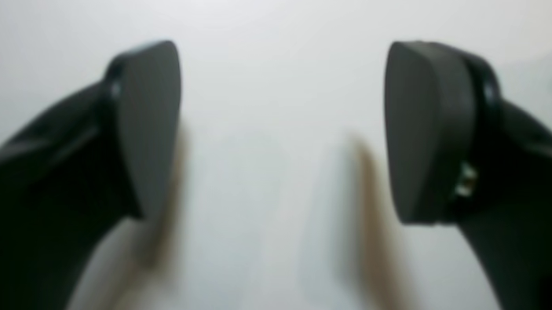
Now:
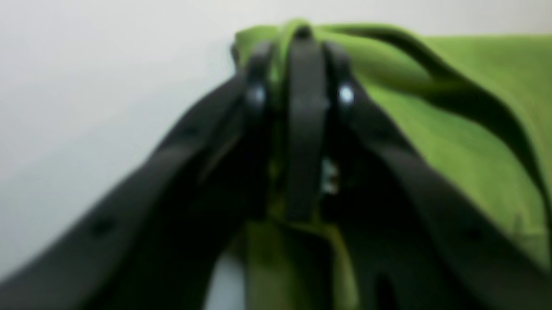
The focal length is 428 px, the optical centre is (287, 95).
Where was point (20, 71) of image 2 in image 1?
[497, 8]
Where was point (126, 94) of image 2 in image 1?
out of view
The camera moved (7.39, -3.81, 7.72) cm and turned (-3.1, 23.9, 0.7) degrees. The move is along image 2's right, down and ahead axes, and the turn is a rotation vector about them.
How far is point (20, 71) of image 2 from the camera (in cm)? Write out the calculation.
In image 1: (497, 8)
Lens distortion: small
With the camera's turn undone = (497, 8) rotated by (3.1, -23.9, -0.7) degrees = (304, -8)
Disparity in x = 304 - 20 = 284 px
Pixels from centre = 304 - 287 = 17 px
Depth = (focal length * move right - pixels from centre * move ahead) / disparity = (428 * 7.39 - 17 * 7.72) / 284 = (3162.92 - 131.24) / 284 = 3031.68 / 284 = 10.7 cm
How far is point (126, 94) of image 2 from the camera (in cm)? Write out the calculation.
In image 1: out of view, so can't triangulate
Estimated depth: about 11.9 cm
